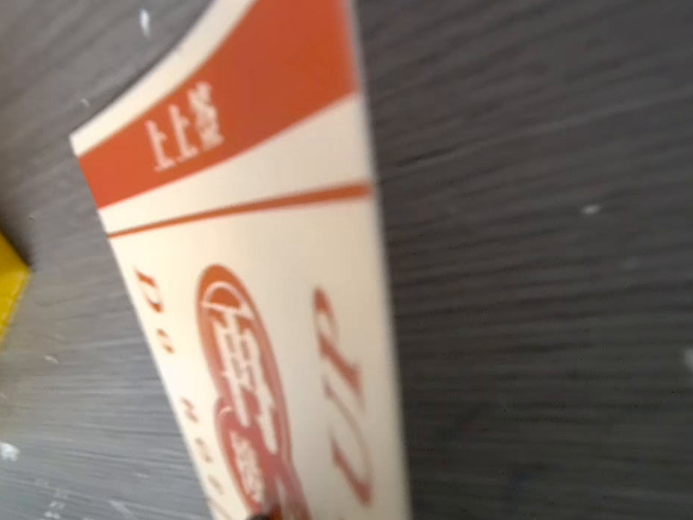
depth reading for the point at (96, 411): 14.3 centimeters
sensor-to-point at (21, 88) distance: 11.0 centimeters
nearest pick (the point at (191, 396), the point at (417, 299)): The point at (417, 299)
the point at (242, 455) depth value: 10.3 centimeters
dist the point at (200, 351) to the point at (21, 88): 7.0 centimeters
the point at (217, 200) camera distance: 8.6 centimeters
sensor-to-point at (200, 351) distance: 10.4 centimeters
